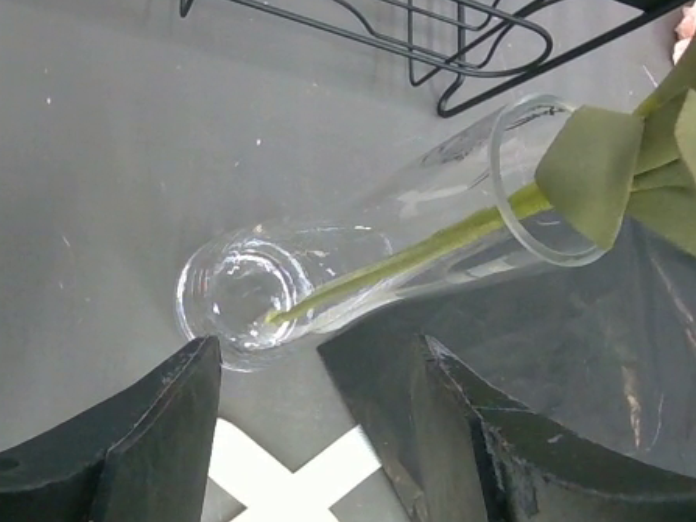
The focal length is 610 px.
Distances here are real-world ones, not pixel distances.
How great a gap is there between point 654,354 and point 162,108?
1.185 feet

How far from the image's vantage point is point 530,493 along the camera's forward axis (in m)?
0.066

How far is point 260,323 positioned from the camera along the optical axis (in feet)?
0.985

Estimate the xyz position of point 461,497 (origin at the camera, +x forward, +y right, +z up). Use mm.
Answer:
(96, 18, -37)

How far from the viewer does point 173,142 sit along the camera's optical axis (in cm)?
30.5

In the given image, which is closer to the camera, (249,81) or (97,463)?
(97,463)

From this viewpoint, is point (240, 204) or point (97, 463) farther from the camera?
point (240, 204)

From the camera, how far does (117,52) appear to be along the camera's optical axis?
0.300 meters

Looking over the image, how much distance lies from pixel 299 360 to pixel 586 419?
0.198 m

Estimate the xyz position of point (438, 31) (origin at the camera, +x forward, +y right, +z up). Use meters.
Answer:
(0.400, 0.058, 0.148)

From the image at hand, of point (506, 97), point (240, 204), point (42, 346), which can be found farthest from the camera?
point (506, 97)

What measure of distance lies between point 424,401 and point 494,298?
259mm

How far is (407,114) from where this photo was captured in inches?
14.80

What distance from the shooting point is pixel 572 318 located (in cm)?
40.3

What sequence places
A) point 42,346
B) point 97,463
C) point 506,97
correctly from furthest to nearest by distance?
point 506,97, point 42,346, point 97,463

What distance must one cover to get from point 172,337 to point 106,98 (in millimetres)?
122

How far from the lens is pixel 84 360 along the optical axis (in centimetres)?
26.6

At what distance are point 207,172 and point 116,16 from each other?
0.300 feet

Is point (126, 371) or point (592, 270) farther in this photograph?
point (592, 270)

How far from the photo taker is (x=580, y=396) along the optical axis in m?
0.393

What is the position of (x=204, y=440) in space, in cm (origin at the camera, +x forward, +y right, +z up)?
(12.9, -3.1, -3.9)

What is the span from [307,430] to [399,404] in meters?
0.055

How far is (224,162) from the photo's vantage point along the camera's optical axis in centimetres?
31.5
